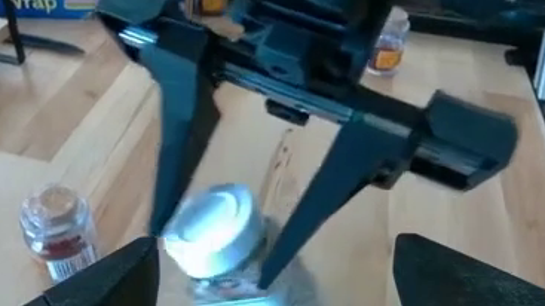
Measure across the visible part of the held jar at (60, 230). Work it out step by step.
Physical span ≈ 3.9 cm
Endpoints: (30, 247), (91, 214)
Span in the image = √((91 − 30)² + (247 − 214)²) = 69 px
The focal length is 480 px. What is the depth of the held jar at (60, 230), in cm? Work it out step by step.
Depth = focal length × physical span ÷ span in the image = 480 × 3.9 ÷ 69 = 27.1 cm
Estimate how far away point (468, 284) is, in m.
0.079
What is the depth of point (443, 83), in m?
0.485
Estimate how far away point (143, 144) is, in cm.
40.4
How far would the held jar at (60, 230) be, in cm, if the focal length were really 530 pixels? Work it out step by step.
Depth = focal length × physical span ÷ span in the image = 530 × 3.9 ÷ 69 = 30.0 cm
